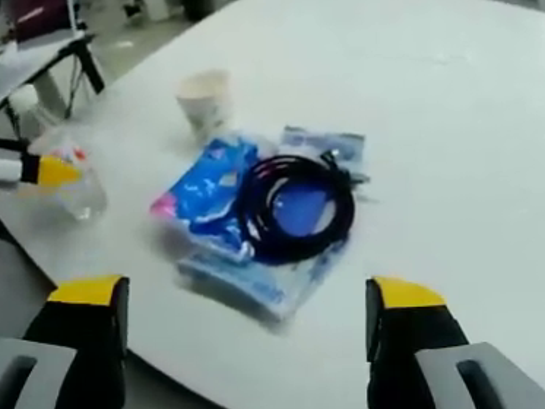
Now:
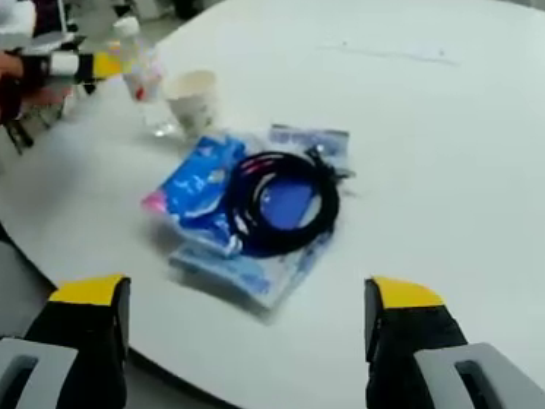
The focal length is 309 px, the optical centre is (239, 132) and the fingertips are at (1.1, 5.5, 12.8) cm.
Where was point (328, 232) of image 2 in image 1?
[342, 239]
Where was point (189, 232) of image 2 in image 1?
[199, 238]
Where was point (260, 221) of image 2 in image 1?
[272, 227]
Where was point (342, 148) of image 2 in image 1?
[357, 152]
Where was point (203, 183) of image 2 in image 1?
[214, 187]
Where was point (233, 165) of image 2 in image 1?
[245, 169]
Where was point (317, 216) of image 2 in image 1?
[332, 223]
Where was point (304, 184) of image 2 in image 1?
[319, 189]
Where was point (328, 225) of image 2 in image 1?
[342, 232]
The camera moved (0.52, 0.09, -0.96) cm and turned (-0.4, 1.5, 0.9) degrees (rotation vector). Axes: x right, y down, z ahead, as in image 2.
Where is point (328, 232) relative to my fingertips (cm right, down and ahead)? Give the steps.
Same point in image 1: (342, 239)
Lens distortion: too large to triangulate
Depth: about 26.6 cm
Right of the camera: about 8.2 cm
Down from the camera: about 9.2 cm
From the fingertips = (right, down, depth) - fingertips = (8.2, 9.2, 26.6) - (1.1, 5.5, 12.8) = (7.1, 3.7, 13.8) cm
Between the fingers? no
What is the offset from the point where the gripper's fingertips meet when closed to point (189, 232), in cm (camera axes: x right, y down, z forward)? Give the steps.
Same point in image 1: (199, 238)
Lens distortion: small
Without the rotation = (199, 238) rotated by (0.4, -1.5, -0.9) degrees = (193, 237)
Parallax in y = 237 - 232 = 5 px, too small to triangulate
Depth: about 25.8 cm
Right of the camera: about -4.4 cm
Down from the camera: about 8.8 cm
From the fingertips = (right, down, depth) - fingertips = (-4.4, 8.8, 25.8) - (1.1, 5.5, 12.8) = (-5.5, 3.3, 13.0) cm
Between the fingers? no
